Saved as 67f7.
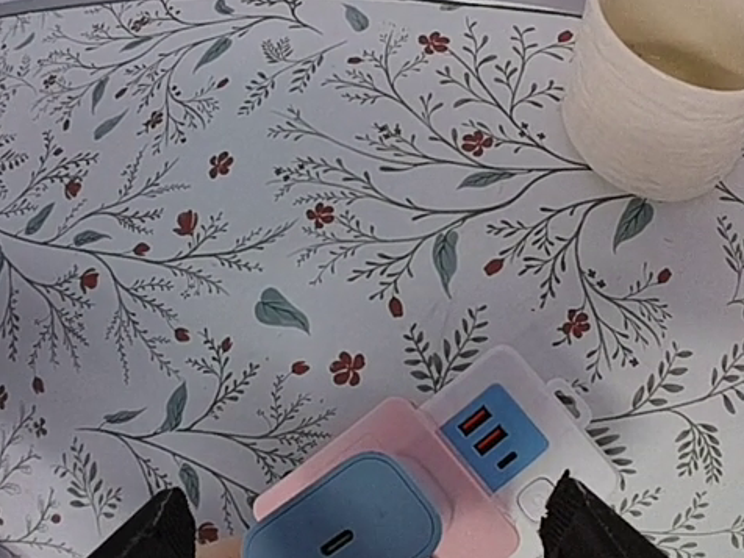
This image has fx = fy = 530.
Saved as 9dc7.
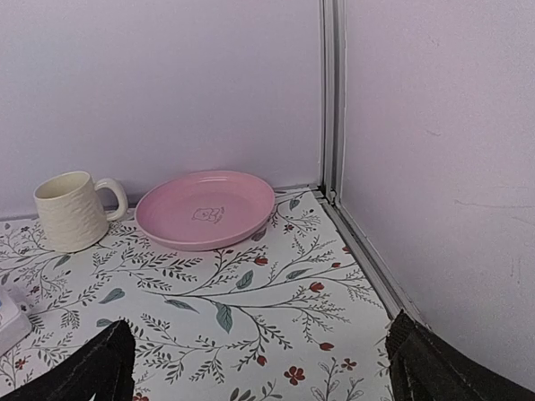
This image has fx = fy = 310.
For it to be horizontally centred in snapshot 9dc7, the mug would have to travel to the right.
